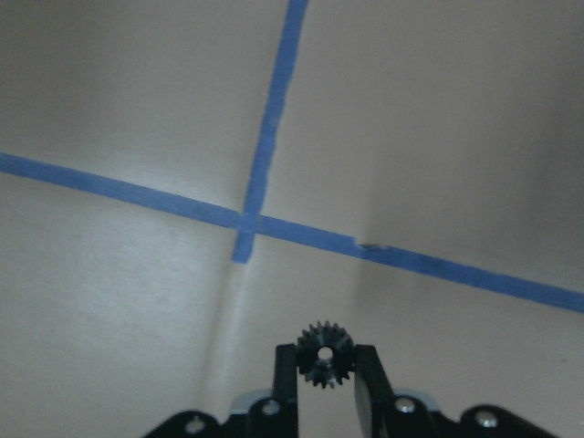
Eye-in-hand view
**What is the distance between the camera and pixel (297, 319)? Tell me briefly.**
The camera sees pixel (297, 319) at a depth of 22.2 centimeters.

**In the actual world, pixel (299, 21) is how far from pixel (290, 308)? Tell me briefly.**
The vector from pixel (299, 21) to pixel (290, 308) has a length of 14.5 centimeters.

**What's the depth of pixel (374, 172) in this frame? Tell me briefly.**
From where the picture was taken, pixel (374, 172) is about 21.3 centimeters away.

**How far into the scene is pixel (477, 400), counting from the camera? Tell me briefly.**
Pixel (477, 400) sits 22.1 centimeters from the camera.

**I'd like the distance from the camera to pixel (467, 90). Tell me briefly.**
Pixel (467, 90) lies at roughly 20.7 centimeters from the camera.

